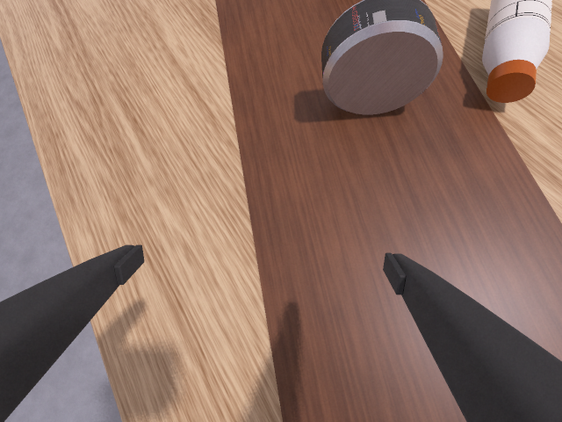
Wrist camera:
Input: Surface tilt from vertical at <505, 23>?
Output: About 47°
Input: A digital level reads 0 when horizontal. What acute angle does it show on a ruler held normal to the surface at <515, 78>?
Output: About 0°
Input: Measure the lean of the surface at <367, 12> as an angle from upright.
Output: About 73°
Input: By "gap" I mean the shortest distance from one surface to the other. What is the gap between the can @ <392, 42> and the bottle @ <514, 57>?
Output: About 4.4 cm
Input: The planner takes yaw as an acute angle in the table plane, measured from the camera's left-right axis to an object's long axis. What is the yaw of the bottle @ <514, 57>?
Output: About 71°
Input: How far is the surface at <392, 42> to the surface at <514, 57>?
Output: About 10.5 cm
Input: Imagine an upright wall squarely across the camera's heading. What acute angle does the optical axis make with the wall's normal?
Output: About 66°
